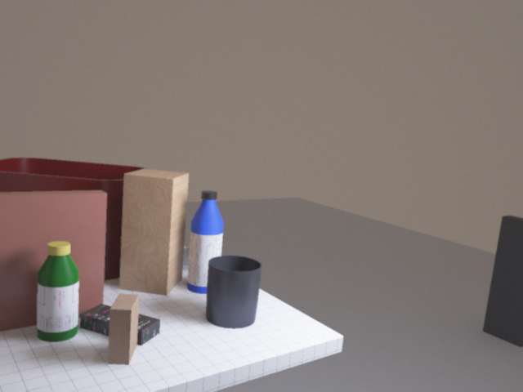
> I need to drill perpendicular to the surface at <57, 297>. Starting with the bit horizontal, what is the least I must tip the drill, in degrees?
Roughly 0 degrees
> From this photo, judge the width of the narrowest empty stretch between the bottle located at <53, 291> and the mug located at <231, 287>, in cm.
Roughly 19.9 centimeters
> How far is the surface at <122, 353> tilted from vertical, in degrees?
Roughly 0 degrees
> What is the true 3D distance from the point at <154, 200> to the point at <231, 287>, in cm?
Roughly 22.4 centimeters
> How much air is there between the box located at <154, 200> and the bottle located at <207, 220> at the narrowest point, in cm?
Roughly 2.2 centimeters
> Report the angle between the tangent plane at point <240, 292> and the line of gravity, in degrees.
Roughly 1 degree
